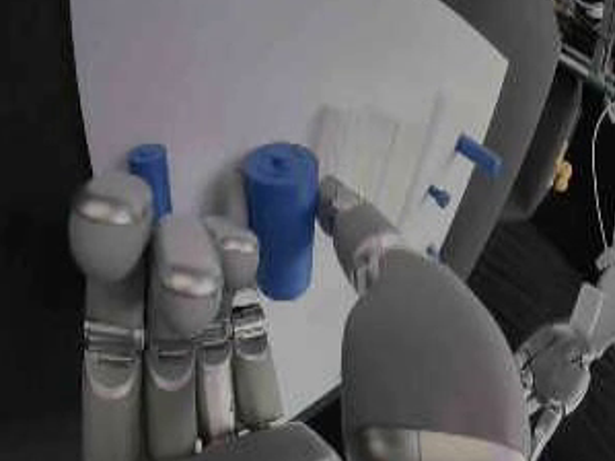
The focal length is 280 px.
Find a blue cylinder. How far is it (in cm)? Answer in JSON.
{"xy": [280, 180], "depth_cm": 11.2}
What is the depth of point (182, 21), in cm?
7.9
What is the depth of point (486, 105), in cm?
23.0
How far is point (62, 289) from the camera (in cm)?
10.6
